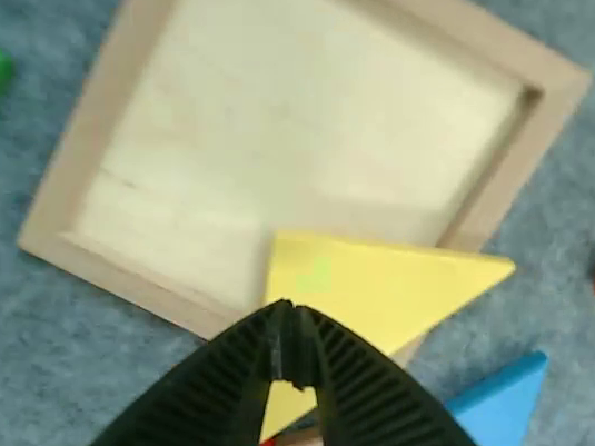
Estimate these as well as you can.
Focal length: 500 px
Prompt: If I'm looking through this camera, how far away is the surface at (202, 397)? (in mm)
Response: Around 91 millimetres.

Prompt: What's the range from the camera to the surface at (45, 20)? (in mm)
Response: Around 147 millimetres.

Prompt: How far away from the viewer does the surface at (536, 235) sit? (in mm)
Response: Around 150 millimetres.

